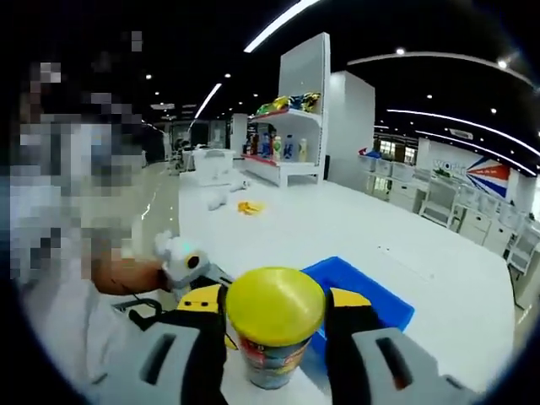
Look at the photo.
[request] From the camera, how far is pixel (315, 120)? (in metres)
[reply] 1.17
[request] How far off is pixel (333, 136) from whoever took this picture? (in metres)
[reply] 2.78
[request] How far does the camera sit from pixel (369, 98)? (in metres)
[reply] 2.82
